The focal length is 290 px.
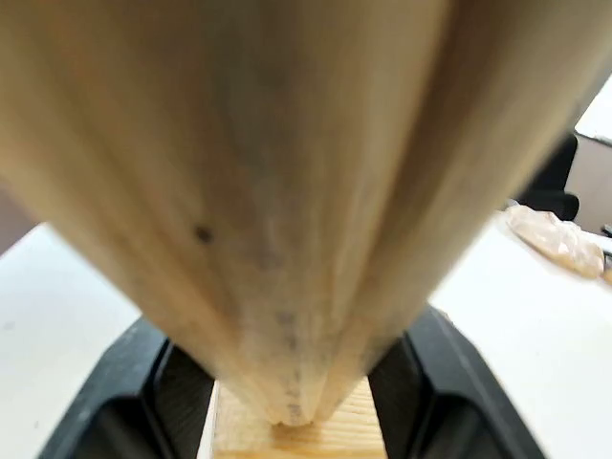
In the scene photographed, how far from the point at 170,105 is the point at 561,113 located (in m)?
0.057

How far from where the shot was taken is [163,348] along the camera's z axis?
0.200ft

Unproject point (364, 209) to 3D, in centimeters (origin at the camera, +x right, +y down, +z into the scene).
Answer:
(1.1, -0.6, 4.6)

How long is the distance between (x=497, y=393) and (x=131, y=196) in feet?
0.232

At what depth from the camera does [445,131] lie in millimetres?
42

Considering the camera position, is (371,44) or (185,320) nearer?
(371,44)

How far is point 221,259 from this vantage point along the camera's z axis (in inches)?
1.96

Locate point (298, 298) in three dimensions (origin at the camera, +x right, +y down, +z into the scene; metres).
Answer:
(0.000, 0.010, 0.055)

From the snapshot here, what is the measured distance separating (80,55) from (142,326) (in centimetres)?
5.2

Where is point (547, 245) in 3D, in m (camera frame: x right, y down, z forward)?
(0.495, -0.003, 0.575)

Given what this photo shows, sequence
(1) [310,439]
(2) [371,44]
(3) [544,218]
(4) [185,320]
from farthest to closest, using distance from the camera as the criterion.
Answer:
(3) [544,218] → (1) [310,439] → (4) [185,320] → (2) [371,44]

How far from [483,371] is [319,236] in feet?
0.137

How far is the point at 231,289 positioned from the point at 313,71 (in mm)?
38

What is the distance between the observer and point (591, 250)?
0.559 metres

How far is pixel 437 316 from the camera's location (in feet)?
0.219

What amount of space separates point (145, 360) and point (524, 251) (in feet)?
2.225

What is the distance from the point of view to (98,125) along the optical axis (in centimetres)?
4.1

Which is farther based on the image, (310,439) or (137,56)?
(310,439)

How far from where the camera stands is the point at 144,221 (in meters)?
0.046

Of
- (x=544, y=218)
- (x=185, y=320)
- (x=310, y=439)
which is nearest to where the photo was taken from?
(x=185, y=320)

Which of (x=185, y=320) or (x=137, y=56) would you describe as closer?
(x=137, y=56)

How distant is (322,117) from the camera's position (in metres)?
0.040

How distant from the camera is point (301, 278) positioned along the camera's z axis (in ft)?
0.172
